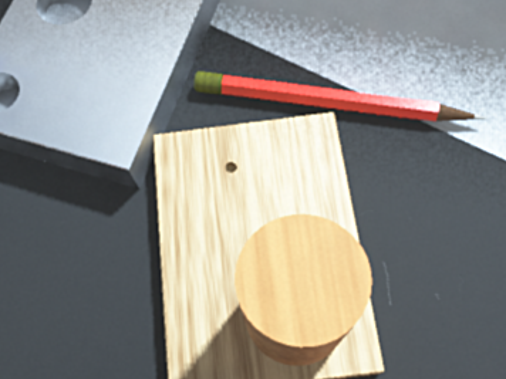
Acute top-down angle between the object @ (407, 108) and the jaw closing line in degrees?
10°
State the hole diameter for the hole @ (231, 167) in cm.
0.6 cm
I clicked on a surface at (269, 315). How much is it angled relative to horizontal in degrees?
0°
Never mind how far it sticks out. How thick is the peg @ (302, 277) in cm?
4.4 cm
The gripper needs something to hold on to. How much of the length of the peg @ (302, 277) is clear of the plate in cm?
6.3 cm
